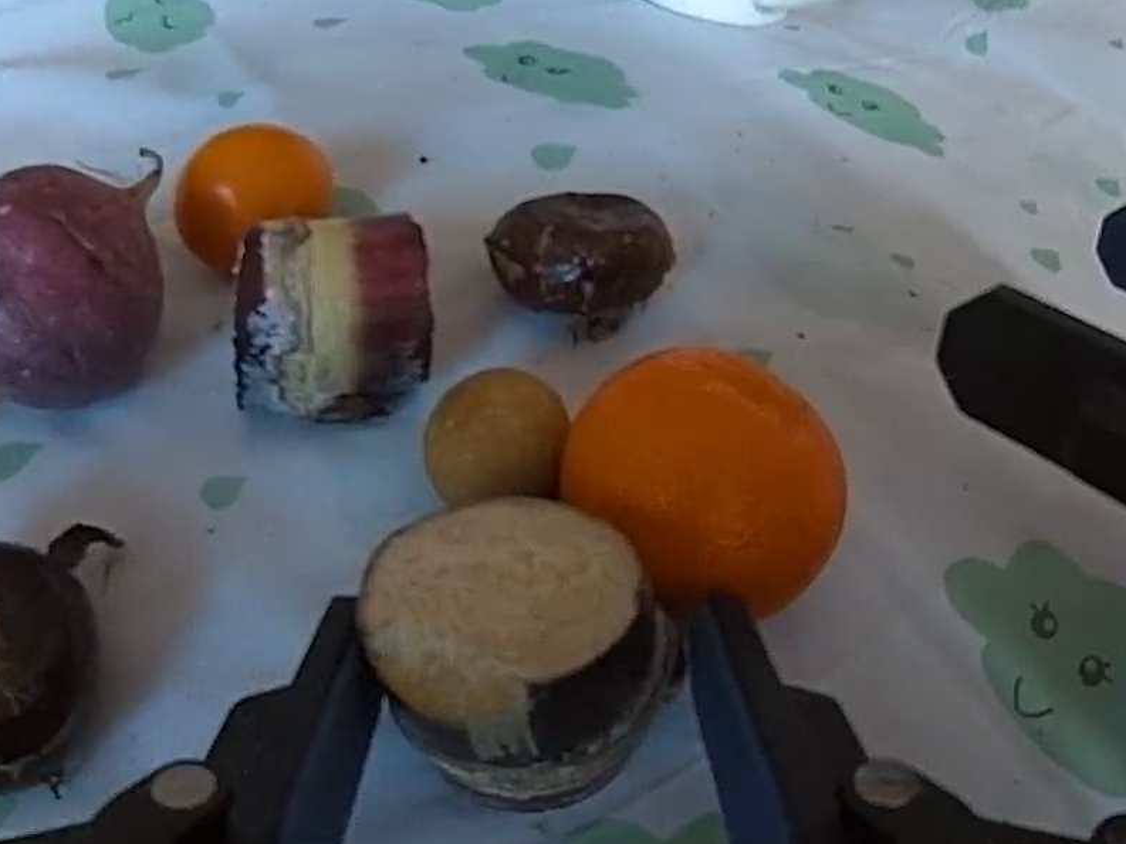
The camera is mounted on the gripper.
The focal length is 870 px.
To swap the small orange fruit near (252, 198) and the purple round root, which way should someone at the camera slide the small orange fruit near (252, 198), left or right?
left
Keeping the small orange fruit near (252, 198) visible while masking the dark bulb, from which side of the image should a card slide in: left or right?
right
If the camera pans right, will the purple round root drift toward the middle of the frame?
no
